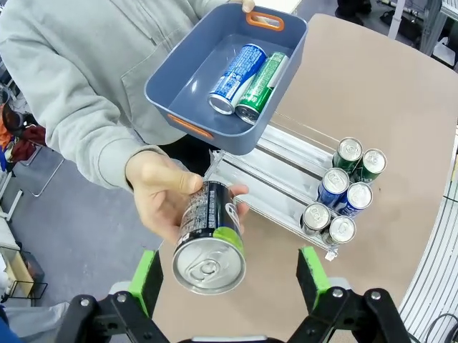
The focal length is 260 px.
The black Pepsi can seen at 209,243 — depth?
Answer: 0.183 m.
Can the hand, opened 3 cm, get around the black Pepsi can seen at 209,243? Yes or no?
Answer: No.
